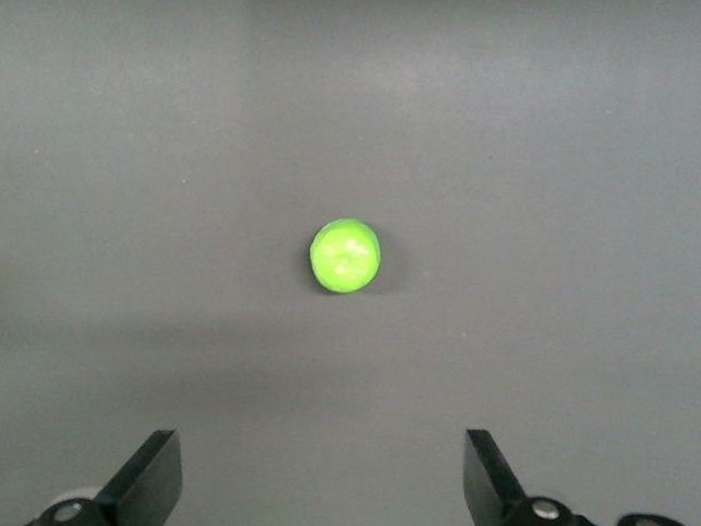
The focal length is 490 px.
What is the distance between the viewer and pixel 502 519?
111 millimetres

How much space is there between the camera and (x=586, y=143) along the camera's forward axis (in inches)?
21.06

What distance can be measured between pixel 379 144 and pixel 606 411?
429mm

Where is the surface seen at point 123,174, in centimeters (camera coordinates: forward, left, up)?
(53.7, 25.4, 9.9)

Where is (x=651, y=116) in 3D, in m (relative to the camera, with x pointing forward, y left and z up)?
(0.530, -0.327, 0.159)

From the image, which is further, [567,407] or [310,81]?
[567,407]

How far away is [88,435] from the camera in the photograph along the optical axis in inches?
23.44

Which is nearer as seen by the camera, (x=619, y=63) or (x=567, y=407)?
(x=619, y=63)

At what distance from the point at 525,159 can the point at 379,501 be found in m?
0.46

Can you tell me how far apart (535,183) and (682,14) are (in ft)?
0.73

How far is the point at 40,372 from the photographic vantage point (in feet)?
1.90

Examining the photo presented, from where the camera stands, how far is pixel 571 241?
55.5 cm

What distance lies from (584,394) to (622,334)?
86 millimetres

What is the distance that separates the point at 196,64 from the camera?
1.695ft

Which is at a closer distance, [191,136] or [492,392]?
[191,136]

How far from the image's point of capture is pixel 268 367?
580 millimetres

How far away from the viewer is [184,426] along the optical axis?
59.4 cm

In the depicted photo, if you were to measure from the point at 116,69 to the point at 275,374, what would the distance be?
1.258ft

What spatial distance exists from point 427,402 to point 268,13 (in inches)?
18.76

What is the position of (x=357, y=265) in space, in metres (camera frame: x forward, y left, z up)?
(0.495, -0.007, -0.003)

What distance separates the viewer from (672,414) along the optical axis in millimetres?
595
